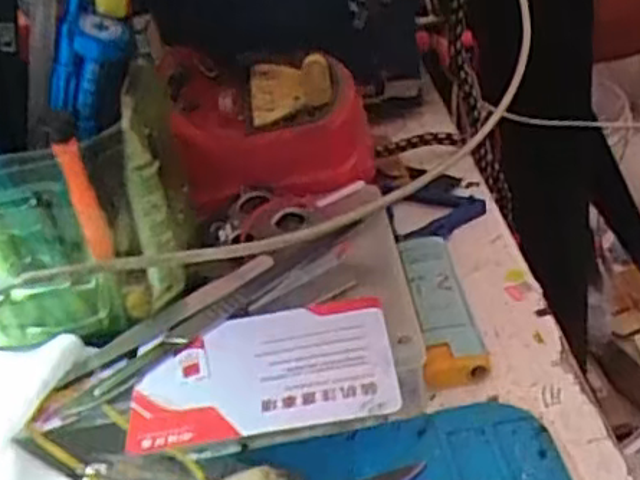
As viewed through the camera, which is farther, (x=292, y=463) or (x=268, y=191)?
(x=268, y=191)

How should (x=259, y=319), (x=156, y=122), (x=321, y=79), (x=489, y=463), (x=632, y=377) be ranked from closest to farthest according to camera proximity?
1. (x=489, y=463)
2. (x=259, y=319)
3. (x=156, y=122)
4. (x=321, y=79)
5. (x=632, y=377)

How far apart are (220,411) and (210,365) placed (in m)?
0.02

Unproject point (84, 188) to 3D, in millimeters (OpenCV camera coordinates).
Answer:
(-74, -16, 254)

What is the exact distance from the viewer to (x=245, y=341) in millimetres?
275

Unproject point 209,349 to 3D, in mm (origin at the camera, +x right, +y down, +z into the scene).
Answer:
(-37, 37, 274)

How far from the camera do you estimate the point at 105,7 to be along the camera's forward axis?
23.4 cm

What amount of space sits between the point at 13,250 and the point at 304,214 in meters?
0.11

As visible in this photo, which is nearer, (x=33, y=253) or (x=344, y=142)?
(x=33, y=253)

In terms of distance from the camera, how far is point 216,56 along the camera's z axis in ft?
1.29

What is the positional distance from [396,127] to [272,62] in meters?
0.09

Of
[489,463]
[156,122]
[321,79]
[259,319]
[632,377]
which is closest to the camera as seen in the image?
[489,463]

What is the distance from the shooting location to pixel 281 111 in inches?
13.89

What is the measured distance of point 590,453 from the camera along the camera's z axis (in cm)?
25.5

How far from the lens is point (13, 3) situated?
0.801 feet

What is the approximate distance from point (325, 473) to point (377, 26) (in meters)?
0.23

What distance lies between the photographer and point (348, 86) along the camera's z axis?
0.37 m

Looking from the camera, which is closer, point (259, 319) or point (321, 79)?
point (259, 319)

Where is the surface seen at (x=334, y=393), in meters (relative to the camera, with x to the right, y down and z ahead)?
(0.004, 0.047, 0.250)

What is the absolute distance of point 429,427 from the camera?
269 millimetres

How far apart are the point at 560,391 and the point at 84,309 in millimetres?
165

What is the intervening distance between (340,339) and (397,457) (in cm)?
4.1

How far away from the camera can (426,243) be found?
0.34 metres
